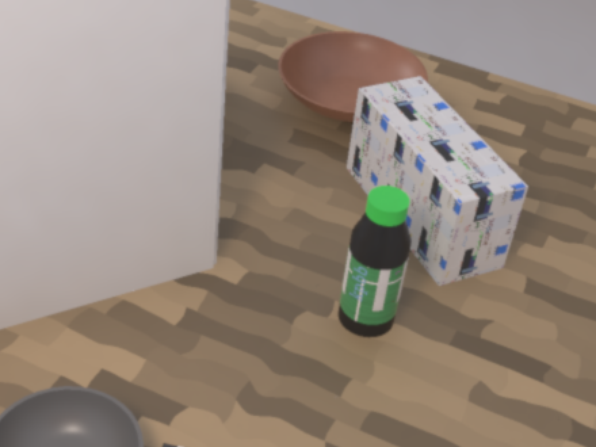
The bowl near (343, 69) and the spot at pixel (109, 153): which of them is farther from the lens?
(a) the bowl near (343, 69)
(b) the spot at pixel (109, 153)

(a) the bowl near (343, 69)

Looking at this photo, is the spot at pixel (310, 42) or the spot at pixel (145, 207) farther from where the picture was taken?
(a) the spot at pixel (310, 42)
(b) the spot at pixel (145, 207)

(a) the spot at pixel (310, 42)

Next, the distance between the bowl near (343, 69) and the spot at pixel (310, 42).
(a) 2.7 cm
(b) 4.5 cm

(b) 4.5 cm

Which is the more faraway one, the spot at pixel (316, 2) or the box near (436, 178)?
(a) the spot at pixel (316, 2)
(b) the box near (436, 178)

(a) the spot at pixel (316, 2)

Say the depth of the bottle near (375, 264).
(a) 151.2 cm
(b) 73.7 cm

(b) 73.7 cm

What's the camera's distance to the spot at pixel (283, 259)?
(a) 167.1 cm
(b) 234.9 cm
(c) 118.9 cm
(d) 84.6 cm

(d) 84.6 cm

